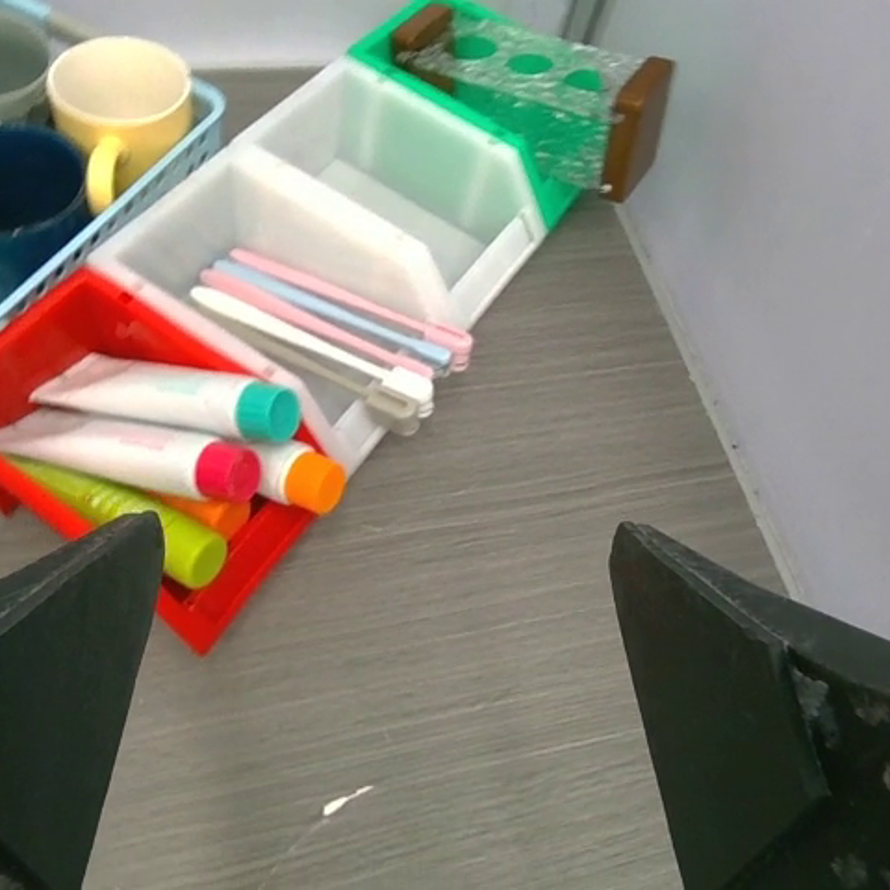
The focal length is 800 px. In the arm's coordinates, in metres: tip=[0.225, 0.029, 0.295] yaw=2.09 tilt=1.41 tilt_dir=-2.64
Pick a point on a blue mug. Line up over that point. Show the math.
Blue mug: at (6, 171)
Going straight down, the gripper lands at: (327, 771)
Error right in the picture ≈ -0.207 m
Error up in the picture ≈ 0.317 m
Picture right, in the arm's axes = (cos(yaw), sin(yaw)) = (cos(2.09), sin(2.09)) = (-0.496, 0.868)
Picture up, in the arm's axes = (-sin(yaw), cos(yaw)) = (-0.868, -0.496)
Move = error right × picture right + error up × picture up = -0.207 × (-0.496, 0.868) + 0.317 × (-0.868, -0.496) = (-0.172, -0.337) m
New position = tip + move = (0.225, 0.029) + (-0.172, -0.337) = (0.053, -0.308) m
Length of the move = √((-0.172)² + (-0.337)²) = 0.378 m
Lined up already (within 0.02 m)? 0.378 ≥ 0.02, so no
